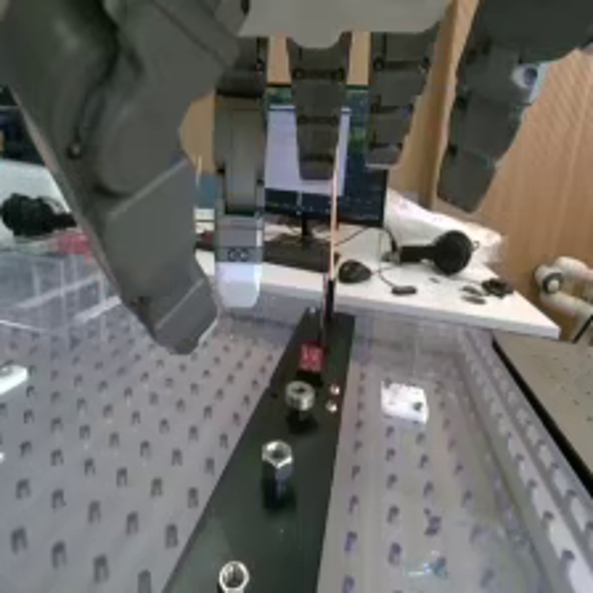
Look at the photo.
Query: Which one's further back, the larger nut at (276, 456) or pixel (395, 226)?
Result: I'd go with pixel (395, 226).
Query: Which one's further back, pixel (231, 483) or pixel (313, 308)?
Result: I'd go with pixel (313, 308).
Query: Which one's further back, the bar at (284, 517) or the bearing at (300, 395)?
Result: I'd go with the bearing.
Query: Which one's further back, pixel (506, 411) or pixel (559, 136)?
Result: I'd go with pixel (559, 136).
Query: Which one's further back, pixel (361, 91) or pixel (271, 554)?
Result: I'd go with pixel (361, 91).
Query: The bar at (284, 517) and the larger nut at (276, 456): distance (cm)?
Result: Around 2.7 centimetres.
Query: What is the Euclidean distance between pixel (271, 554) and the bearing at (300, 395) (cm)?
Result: approx 10.7 centimetres
